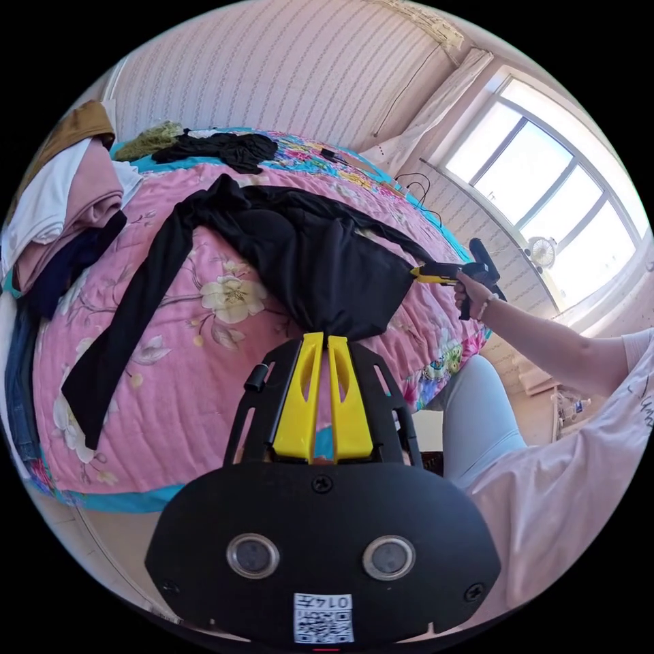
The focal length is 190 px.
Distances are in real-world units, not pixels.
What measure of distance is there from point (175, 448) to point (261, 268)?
309 mm

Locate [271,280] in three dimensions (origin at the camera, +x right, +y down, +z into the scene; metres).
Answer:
(-0.100, -0.092, 0.311)

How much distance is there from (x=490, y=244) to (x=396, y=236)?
1.57m

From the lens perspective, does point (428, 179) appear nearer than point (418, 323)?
No

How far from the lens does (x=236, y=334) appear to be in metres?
0.26

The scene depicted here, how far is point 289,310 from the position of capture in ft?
0.99

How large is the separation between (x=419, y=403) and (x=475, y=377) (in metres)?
0.23

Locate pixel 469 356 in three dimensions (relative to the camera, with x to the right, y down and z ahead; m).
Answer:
(0.469, 0.075, 0.538)

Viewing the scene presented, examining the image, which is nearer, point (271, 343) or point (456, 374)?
point (271, 343)

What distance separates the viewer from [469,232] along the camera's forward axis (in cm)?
144.5

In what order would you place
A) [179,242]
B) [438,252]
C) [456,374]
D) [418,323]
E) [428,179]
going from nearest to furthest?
[179,242]
[418,323]
[456,374]
[438,252]
[428,179]

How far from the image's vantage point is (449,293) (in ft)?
1.93

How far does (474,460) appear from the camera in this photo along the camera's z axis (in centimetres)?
31.5

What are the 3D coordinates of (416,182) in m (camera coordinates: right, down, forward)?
(1.018, -1.779, 1.684)

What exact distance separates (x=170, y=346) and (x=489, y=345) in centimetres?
233.2

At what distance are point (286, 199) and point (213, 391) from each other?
1.671 ft

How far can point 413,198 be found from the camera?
119.1 centimetres

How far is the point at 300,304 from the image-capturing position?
0.30 m

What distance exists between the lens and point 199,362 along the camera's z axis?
22.5 centimetres

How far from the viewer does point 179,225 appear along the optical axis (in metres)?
0.27

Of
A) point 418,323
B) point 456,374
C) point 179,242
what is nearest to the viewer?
point 179,242

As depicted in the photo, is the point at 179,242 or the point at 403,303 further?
the point at 403,303

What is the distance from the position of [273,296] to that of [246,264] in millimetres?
84
